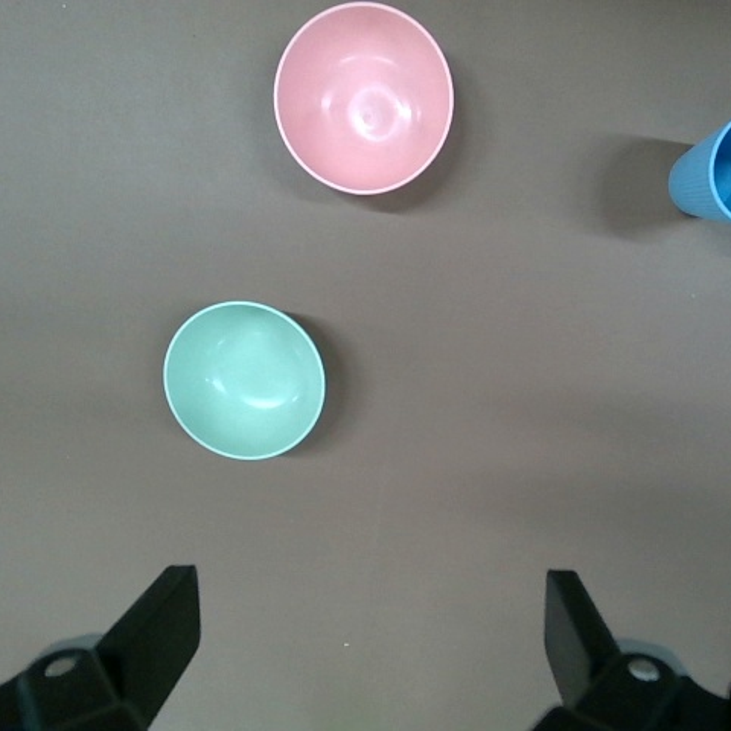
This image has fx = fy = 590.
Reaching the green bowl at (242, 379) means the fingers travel 14.3 cm to the left, 0.6 cm up and 37.6 cm forward.
